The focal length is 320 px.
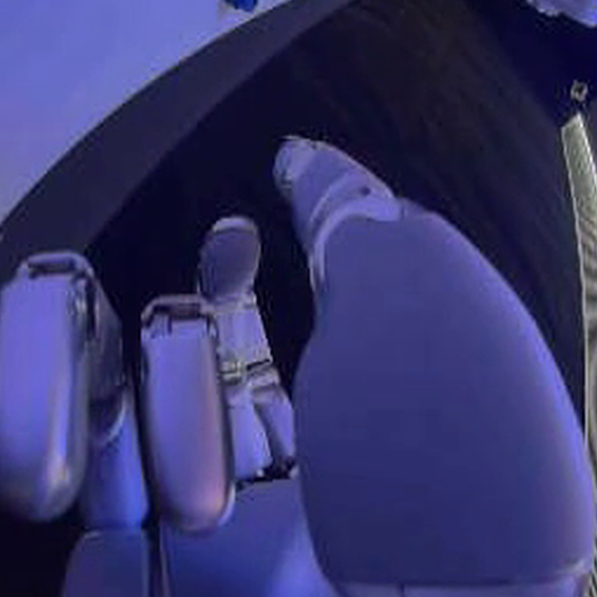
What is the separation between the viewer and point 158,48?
0.555 feet

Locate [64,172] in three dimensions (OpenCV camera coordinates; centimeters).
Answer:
(-15.0, -6.3, 16.6)

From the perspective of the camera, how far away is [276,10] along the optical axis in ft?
0.961

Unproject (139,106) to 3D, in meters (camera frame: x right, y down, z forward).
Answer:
(-0.120, -0.114, 0.205)

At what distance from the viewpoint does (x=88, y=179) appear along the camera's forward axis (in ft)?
0.640

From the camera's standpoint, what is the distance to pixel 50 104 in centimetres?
11.8

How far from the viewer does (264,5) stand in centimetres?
25.7

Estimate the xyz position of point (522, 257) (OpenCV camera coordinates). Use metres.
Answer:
(1.018, -0.147, 1.213)

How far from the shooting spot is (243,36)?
10.77 inches

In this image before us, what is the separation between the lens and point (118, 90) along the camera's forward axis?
0.161m

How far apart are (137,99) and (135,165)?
58 mm

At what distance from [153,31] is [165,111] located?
0.298 feet

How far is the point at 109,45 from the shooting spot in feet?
0.429

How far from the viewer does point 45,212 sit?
0.542 feet
